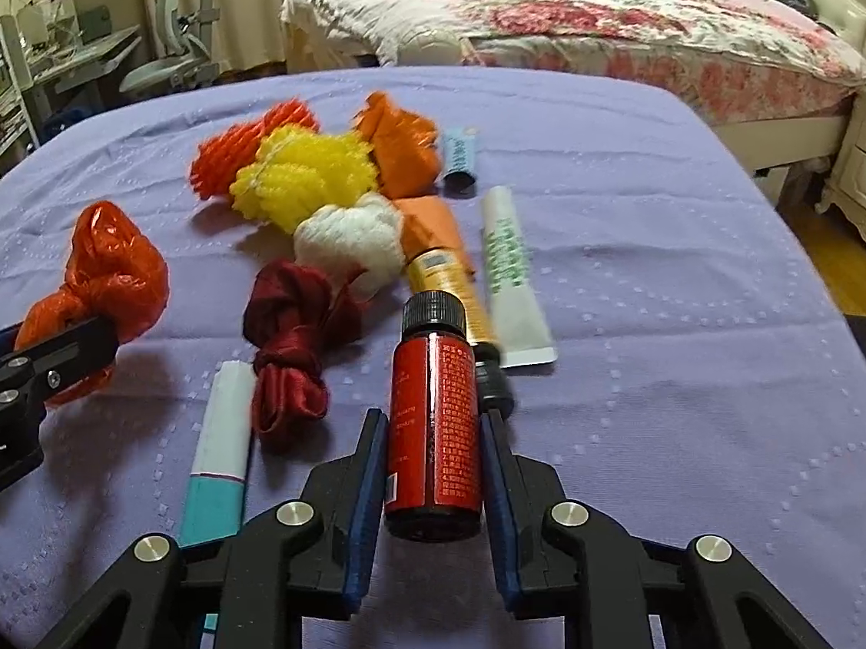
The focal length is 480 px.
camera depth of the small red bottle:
4 inches
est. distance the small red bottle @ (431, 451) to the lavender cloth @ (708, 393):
5 inches
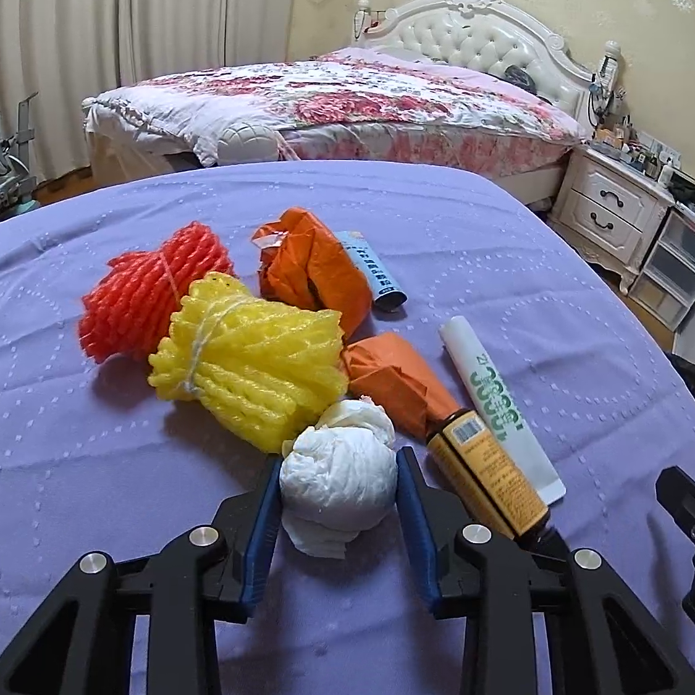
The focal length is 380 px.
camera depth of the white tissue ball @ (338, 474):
4 inches
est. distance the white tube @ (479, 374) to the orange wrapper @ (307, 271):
3 inches
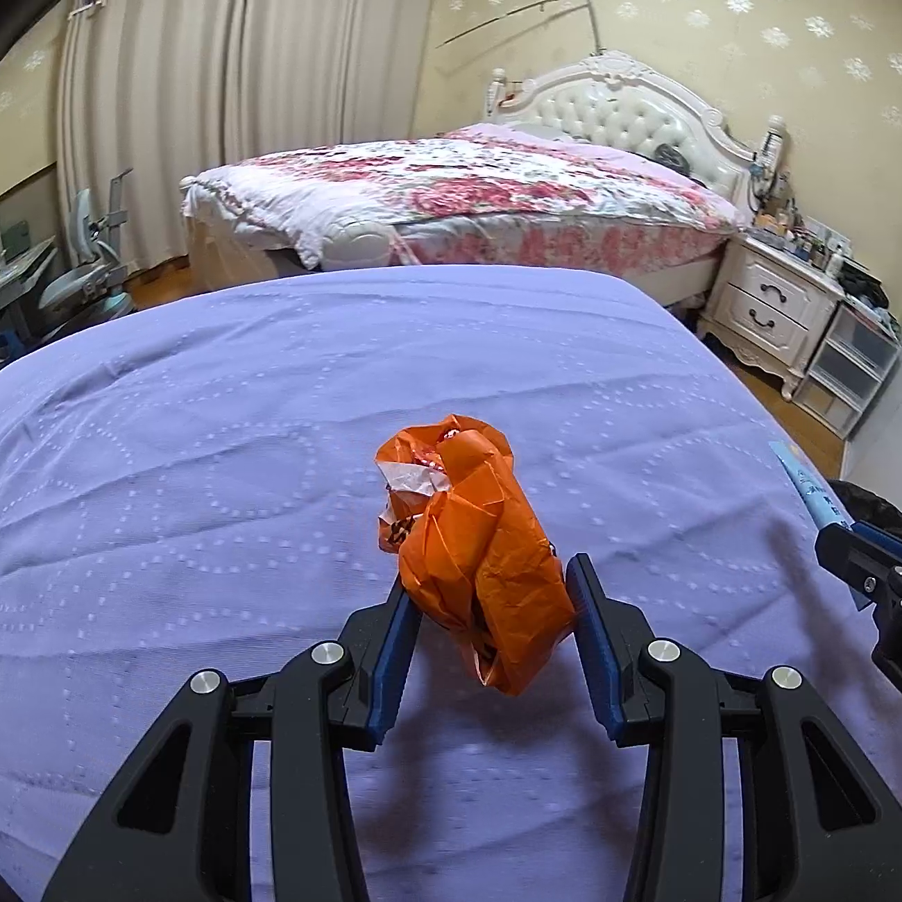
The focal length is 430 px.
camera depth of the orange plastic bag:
4 inches
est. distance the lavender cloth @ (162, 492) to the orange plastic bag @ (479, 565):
6 inches
